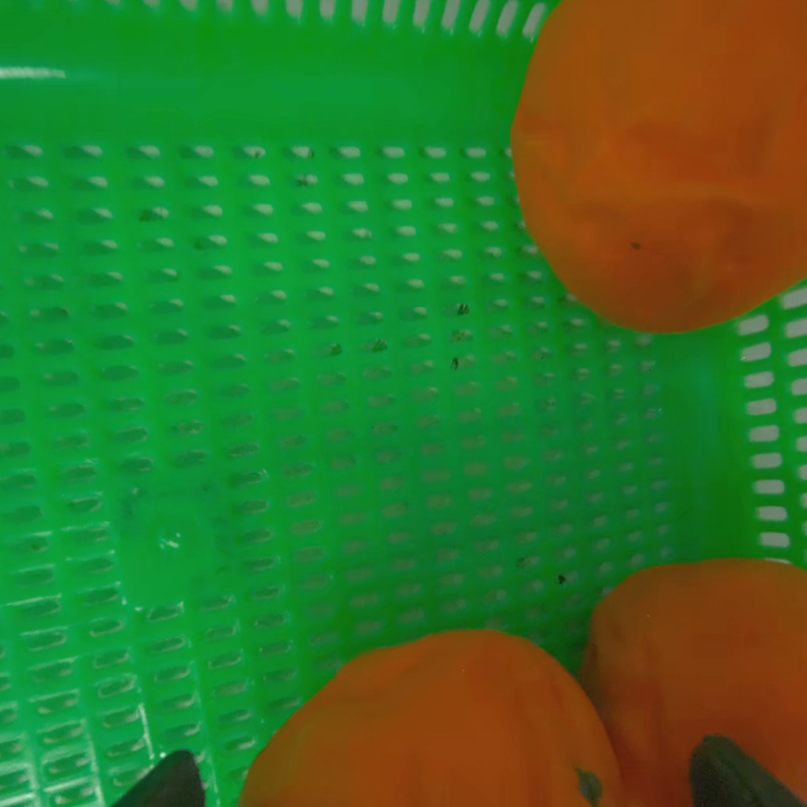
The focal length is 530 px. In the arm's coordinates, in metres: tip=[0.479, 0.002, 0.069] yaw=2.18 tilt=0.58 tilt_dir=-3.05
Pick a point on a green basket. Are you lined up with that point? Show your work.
Green basket: at (124, 396)
Spot straight below the gripper: (408, 770)
Error right in the image ≈ -0.056 m
Error up in the image ≈ 0.067 m
Image right, in the arm's axes = (cos(yaw), sin(yaw)) = (cos(2.18), sin(2.18)) = (-0.572, 0.820)
Image up, in the arm's axes = (-sin(yaw), cos(yaw)) = (-0.820, -0.572)
Move = error right * image right + error up * image up = -0.056 * (-0.572, 0.820) + 0.067 * (-0.820, -0.572) = (-0.023, -0.084) m
New position = tip + move = (0.479, 0.002) + (-0.023, -0.084) = (0.456, -0.082) m
Length of the move = sqrt((-0.023)^2 + (-0.084)^2) = 0.087 m
Lined up (within 0.02 m)? 0.087 >= 0.02, so no
